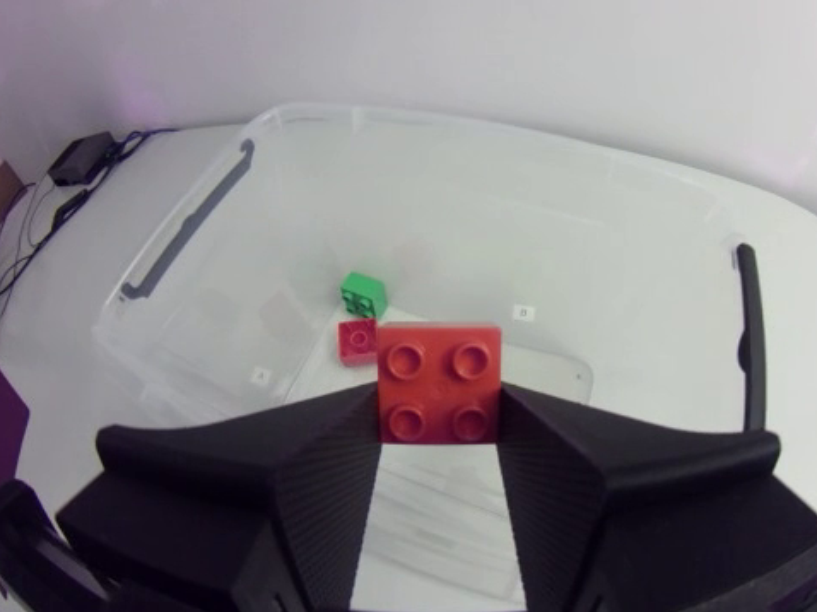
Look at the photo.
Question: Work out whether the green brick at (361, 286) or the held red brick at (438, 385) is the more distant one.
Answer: The green brick

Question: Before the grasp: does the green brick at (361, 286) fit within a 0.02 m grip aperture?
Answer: No

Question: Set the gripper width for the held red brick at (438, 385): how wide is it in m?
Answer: 0.031 m

